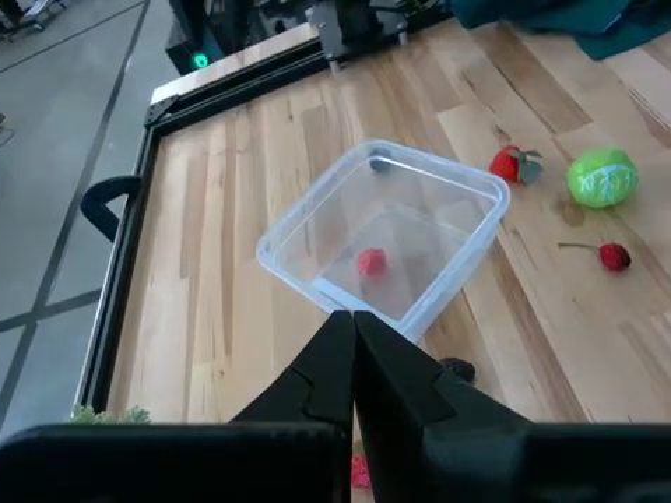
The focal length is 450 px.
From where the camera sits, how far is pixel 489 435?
0.043m

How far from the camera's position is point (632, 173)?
1.195 ft

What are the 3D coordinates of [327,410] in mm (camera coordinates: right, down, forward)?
(-1, 21, 61)

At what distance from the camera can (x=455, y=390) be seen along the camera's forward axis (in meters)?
0.067

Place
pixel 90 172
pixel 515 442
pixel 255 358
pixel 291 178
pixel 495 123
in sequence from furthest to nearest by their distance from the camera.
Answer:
1. pixel 90 172
2. pixel 291 178
3. pixel 495 123
4. pixel 255 358
5. pixel 515 442

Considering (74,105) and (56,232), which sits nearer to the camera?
(56,232)

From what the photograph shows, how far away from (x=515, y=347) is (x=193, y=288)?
1.072 feet

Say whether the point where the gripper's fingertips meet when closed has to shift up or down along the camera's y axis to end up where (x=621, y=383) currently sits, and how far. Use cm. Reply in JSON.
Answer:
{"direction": "down", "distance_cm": 6.8}

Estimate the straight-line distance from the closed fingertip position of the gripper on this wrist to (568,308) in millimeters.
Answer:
293

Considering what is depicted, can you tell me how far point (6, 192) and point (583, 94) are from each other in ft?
10.936

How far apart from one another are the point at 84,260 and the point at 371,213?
2049 millimetres

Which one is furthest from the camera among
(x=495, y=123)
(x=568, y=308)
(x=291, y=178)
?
(x=291, y=178)

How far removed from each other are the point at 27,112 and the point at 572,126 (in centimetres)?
421.7

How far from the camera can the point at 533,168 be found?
16.81 inches

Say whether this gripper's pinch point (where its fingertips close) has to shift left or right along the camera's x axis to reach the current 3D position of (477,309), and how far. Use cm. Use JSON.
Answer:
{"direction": "right", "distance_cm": 10.9}

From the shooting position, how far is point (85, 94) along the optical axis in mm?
3361

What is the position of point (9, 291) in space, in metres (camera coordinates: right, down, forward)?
(-1.617, 0.197, 2.158)

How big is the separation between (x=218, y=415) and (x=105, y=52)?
4273 mm

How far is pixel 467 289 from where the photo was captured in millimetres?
385

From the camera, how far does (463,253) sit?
1.026ft

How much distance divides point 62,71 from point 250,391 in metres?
4.485

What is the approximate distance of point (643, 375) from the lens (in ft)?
0.997

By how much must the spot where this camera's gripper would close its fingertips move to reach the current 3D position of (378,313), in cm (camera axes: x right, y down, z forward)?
(3.0, 3.3, 28.2)

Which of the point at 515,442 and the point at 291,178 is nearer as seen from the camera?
the point at 515,442

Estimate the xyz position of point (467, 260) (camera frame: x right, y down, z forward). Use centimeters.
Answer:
(9.1, 0.6, 31.7)

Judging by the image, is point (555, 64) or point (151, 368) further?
point (555, 64)

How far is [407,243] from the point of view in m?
0.436
